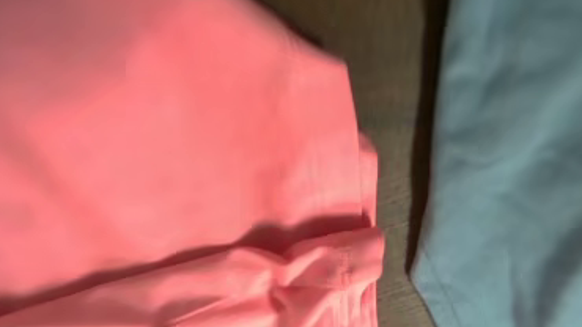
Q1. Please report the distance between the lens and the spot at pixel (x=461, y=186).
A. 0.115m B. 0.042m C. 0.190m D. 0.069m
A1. C

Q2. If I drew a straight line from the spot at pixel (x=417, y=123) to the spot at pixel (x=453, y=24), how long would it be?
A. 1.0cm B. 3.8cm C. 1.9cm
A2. B

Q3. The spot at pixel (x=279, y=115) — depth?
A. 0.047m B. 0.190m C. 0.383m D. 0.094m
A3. B

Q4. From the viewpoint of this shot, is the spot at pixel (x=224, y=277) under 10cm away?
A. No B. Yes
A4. A

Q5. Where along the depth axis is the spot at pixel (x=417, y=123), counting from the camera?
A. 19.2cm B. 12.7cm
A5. A

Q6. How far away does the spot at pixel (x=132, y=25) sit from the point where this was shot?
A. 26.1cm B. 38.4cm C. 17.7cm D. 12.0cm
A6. C

